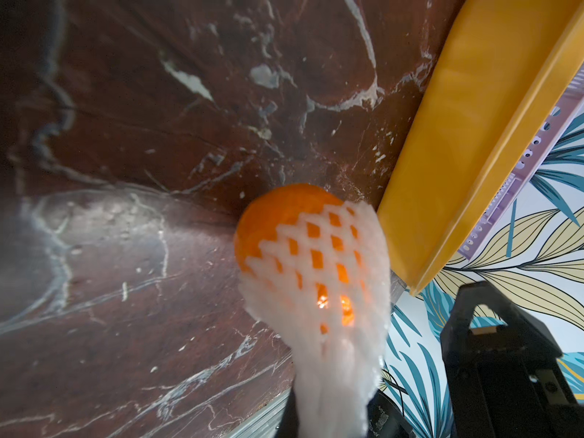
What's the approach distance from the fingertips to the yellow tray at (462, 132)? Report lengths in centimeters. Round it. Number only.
11
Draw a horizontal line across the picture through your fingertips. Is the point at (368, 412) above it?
no
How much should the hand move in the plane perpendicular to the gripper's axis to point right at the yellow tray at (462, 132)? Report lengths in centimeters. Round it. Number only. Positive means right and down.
(9, -6)
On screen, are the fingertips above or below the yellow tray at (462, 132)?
below
